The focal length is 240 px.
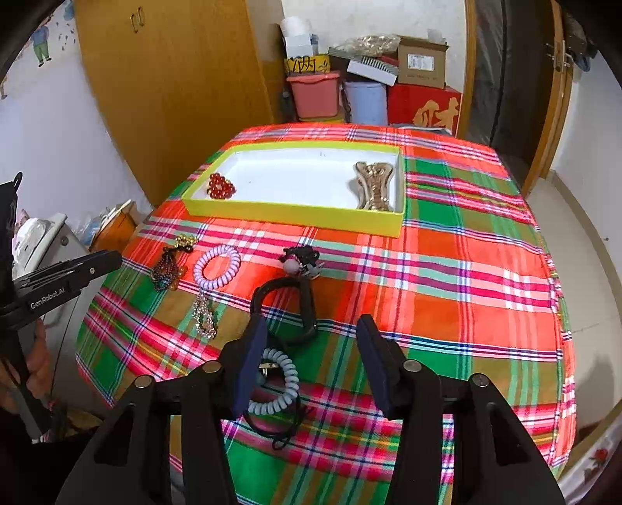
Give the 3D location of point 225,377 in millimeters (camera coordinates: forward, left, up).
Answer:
(73, 29, -41)

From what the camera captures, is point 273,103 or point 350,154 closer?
point 350,154

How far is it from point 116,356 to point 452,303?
0.350m

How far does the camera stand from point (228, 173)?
1.202ft

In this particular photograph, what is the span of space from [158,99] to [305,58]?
620 mm

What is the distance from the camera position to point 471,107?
1.116 metres

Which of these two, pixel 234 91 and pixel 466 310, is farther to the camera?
pixel 234 91

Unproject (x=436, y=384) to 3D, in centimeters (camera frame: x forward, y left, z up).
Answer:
(6.4, -4.2, -4.1)

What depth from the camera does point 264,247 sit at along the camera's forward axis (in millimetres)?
254

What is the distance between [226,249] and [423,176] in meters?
0.283

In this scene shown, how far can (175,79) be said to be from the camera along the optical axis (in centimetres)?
57.5

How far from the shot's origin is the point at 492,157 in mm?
325

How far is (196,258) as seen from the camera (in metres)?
0.257

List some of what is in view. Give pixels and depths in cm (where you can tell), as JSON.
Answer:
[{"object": "black beaded clip", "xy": [301, 258], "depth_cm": 22.1}, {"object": "black band", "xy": [307, 307]}]

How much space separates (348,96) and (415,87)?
0.335 meters

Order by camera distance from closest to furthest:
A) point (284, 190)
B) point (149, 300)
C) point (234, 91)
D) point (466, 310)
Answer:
point (466, 310)
point (149, 300)
point (284, 190)
point (234, 91)

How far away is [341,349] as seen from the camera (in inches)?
6.98

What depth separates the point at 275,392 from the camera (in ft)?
0.527
